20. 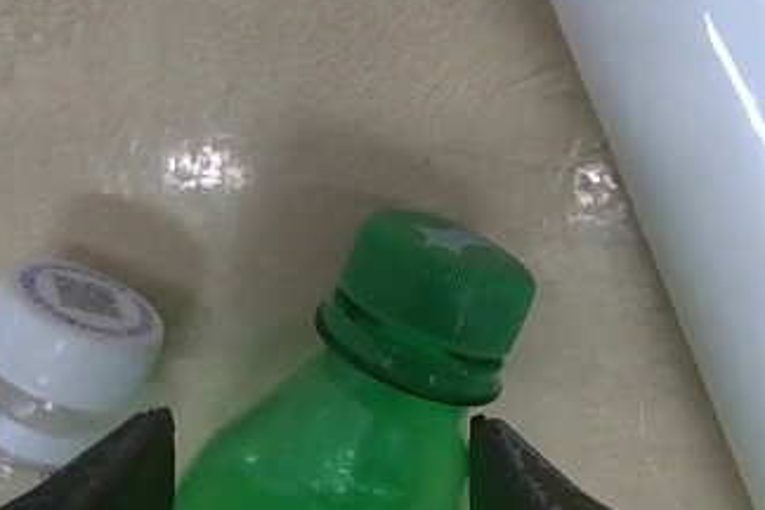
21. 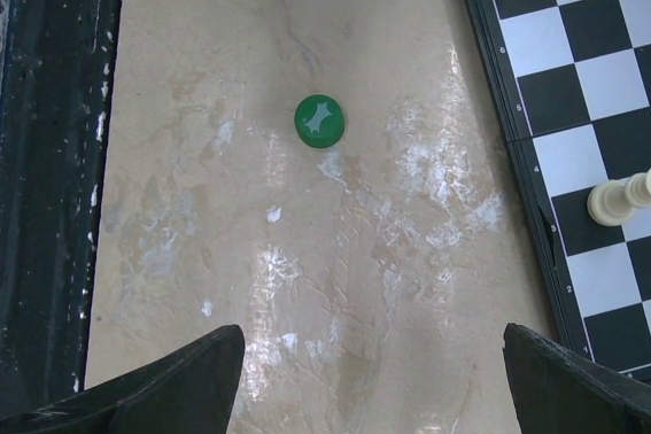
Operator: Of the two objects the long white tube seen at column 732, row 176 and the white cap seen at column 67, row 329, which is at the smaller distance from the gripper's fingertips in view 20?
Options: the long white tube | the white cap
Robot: the white cap
